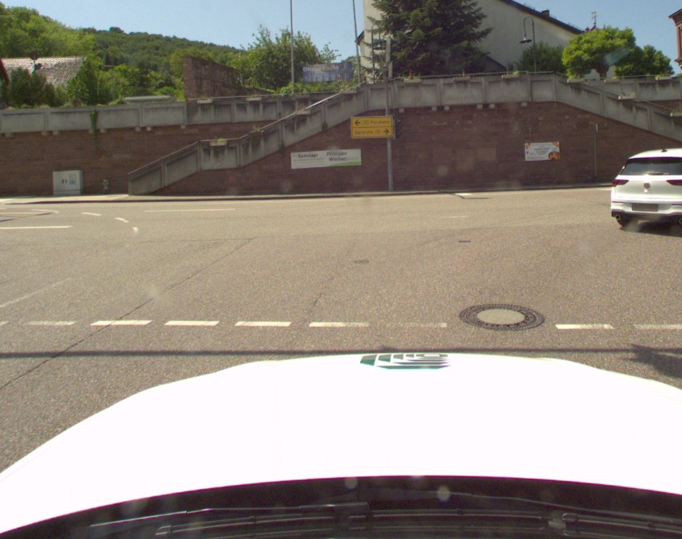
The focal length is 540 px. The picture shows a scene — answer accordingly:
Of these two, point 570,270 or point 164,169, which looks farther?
point 164,169

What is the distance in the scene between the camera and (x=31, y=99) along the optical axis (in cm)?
3727

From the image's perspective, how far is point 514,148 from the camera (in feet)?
82.3

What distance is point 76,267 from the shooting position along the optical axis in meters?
8.50

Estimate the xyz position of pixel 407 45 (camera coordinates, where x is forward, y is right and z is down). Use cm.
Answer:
(2967, 390, -1297)

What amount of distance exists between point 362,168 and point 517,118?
803 centimetres

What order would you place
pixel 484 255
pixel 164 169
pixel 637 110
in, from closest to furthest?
pixel 484 255, pixel 637 110, pixel 164 169

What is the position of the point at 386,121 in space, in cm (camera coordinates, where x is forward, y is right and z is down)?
(2492, 221, -695)

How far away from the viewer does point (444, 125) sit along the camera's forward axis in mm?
25274

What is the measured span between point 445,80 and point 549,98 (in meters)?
5.23

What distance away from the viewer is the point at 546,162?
2499 cm

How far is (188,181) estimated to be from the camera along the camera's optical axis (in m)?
27.5

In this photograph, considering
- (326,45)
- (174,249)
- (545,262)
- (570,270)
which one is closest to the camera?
(570,270)

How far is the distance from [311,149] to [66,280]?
65.2ft

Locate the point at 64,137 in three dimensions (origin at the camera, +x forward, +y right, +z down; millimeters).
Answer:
(30335, -15034, -7284)

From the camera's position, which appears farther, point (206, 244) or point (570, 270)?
point (206, 244)

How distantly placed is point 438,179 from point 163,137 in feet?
50.6

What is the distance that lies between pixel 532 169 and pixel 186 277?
71.1 feet

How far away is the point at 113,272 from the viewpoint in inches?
312

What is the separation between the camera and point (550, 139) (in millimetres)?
24767

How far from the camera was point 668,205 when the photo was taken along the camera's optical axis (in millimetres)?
8329

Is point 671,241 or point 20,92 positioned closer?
point 671,241

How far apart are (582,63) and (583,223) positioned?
84.2ft
